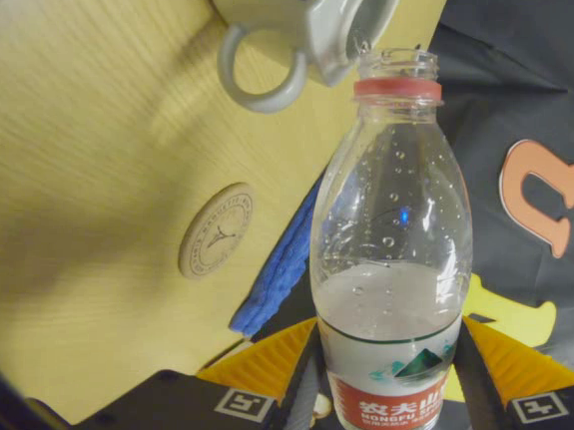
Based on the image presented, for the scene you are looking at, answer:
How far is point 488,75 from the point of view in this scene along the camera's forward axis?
750 millimetres

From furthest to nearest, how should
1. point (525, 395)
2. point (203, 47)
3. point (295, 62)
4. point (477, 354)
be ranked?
point (203, 47)
point (295, 62)
point (477, 354)
point (525, 395)

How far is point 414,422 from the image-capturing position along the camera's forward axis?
111 millimetres

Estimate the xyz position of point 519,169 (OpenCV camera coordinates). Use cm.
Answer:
(58.4, -12.5, 64.8)

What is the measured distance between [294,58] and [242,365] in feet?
0.447

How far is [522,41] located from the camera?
634 mm

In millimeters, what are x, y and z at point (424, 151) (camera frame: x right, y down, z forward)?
(42, -22, 89)

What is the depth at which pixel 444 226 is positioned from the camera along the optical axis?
0.294 ft

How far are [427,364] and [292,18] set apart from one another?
15.5 cm

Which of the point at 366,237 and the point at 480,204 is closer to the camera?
the point at 366,237

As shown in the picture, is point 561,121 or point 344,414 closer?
point 344,414

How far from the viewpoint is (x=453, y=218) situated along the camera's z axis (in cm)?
9.1

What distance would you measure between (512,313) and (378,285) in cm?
69.0

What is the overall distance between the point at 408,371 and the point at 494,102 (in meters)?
0.912

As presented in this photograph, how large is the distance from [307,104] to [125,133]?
253 mm

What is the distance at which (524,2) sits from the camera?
19.41 inches

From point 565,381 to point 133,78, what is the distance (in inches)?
8.95

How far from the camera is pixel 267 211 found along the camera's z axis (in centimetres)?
46.0

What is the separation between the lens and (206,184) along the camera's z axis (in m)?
0.281

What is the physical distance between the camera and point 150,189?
0.219 m

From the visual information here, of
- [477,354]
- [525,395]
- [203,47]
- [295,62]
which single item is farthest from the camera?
[203,47]

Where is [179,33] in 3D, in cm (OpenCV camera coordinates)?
(-6.6, -10.1, 13.8)

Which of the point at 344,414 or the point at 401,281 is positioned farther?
the point at 344,414
